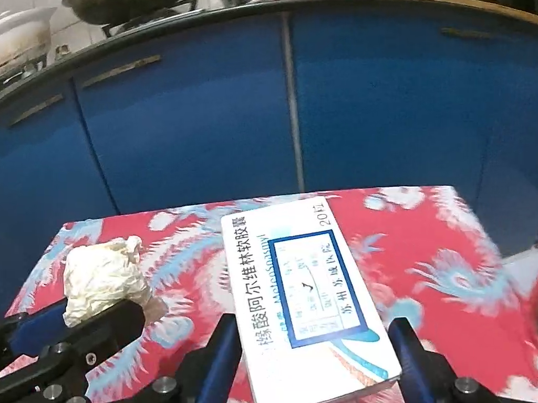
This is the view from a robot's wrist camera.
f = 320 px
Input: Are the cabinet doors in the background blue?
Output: Yes, they're blue.
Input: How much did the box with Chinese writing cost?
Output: Can't tell from the photo.
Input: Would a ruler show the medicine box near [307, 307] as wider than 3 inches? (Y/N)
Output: N
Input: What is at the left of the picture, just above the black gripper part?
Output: It's a crumpled, cream-coloured wad that looks like paper or cloth.
